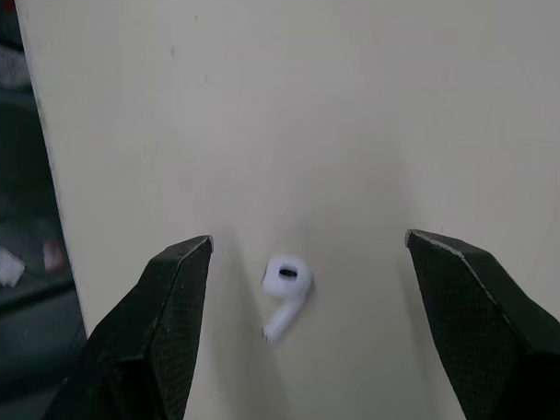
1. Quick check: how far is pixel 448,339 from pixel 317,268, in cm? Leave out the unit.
5.4
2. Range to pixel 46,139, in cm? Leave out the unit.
13.5
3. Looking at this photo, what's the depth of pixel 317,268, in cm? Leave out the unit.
12.7
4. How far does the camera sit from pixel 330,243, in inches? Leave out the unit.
5.0
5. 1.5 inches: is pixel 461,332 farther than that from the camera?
yes
